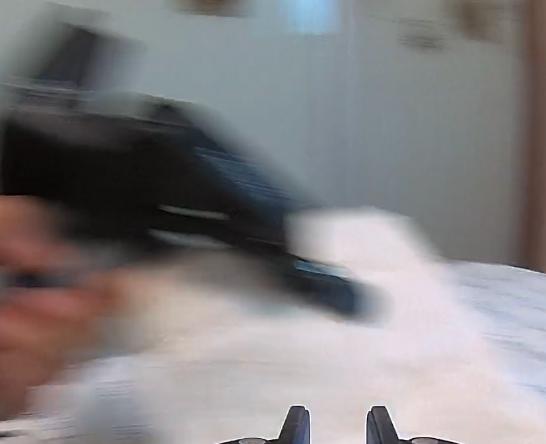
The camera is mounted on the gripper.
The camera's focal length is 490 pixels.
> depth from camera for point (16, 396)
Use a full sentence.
The distance between the lens and point (16, 396) is 15.4 cm.
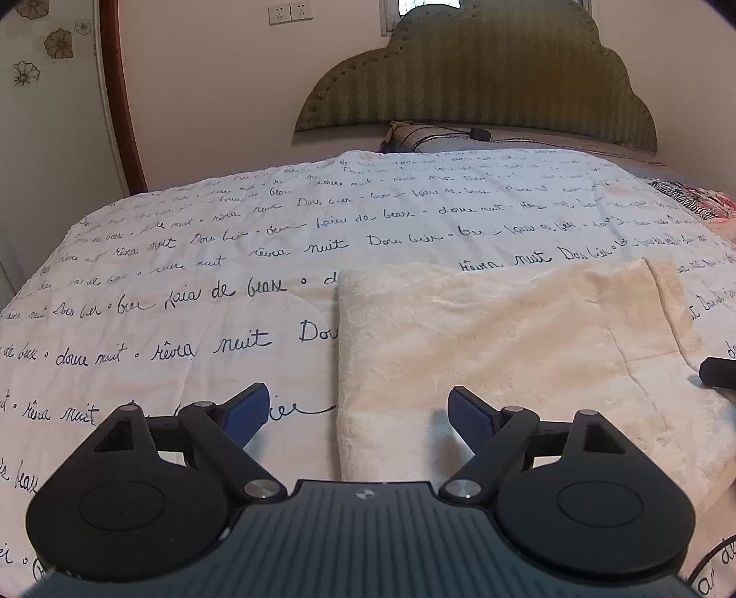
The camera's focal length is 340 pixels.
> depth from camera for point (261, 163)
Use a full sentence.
The distance between the lens and point (261, 163) is 136.2 cm.
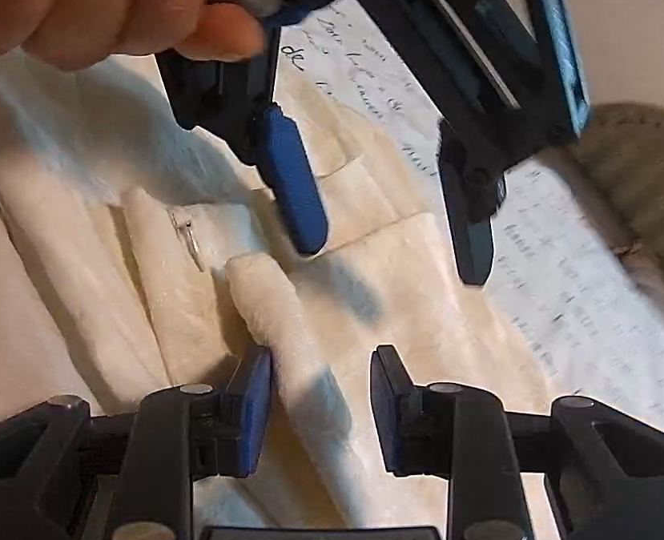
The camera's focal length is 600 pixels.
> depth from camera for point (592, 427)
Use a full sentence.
The distance between the lens and point (592, 427) is 8.0 cm.
